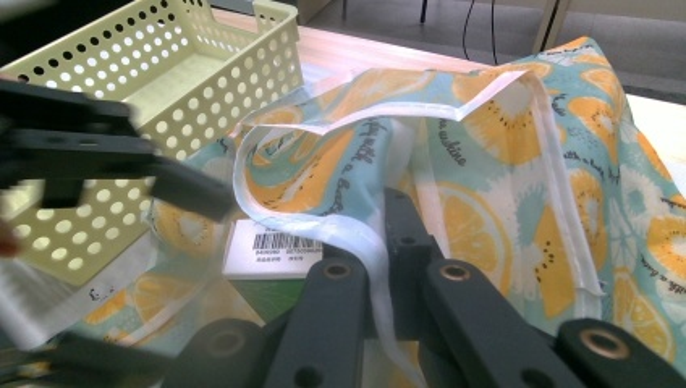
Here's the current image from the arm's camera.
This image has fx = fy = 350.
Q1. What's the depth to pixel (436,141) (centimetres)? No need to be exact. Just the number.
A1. 16

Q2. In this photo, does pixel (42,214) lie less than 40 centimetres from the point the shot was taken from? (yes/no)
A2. yes

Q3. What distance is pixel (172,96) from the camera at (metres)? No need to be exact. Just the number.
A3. 0.40

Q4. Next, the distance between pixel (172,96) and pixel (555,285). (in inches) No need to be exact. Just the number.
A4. 16

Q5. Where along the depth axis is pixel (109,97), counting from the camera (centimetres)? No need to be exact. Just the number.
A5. 39

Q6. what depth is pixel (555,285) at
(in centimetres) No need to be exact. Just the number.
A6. 13

